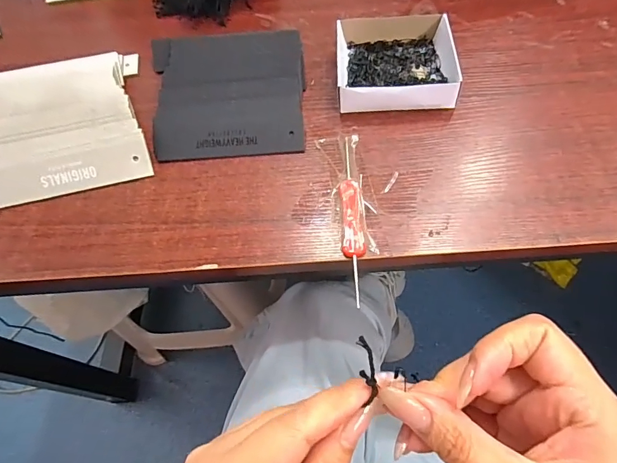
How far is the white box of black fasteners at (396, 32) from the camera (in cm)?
36.7
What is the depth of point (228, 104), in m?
0.34
